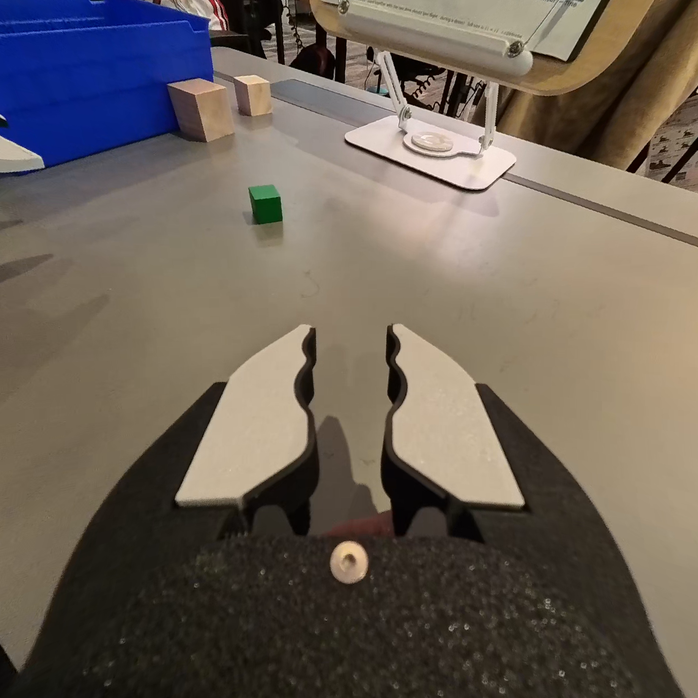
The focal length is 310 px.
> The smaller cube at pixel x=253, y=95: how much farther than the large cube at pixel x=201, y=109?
0.078 m farther.
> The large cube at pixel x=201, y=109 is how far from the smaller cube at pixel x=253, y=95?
Approximately 0.120 m.
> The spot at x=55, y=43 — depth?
I'd say 0.291 m.
